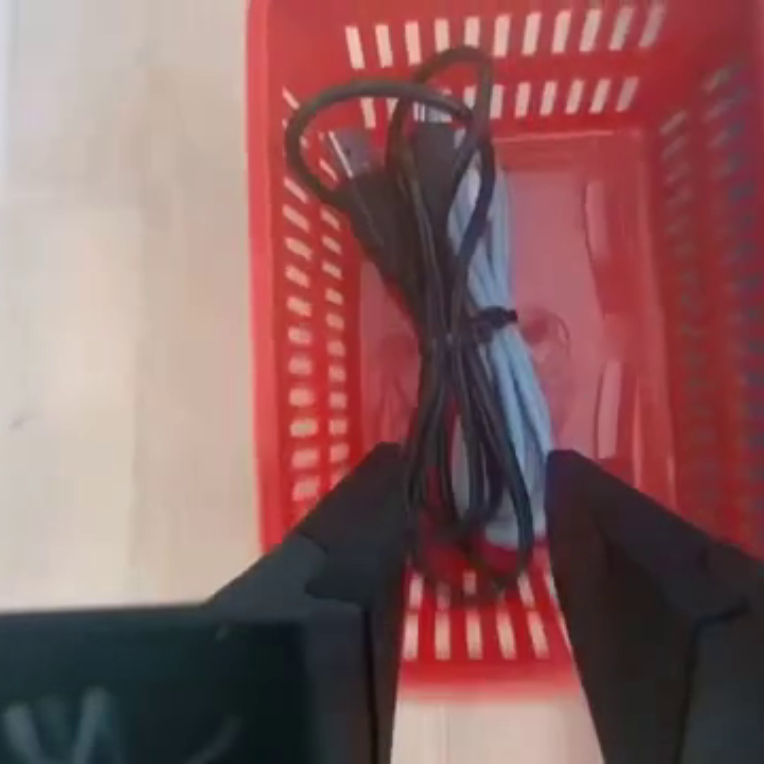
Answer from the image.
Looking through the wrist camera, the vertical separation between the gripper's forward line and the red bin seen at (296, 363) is 0.4 cm up.
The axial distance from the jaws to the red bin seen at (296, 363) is 5.4 cm.
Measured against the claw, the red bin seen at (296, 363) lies left.
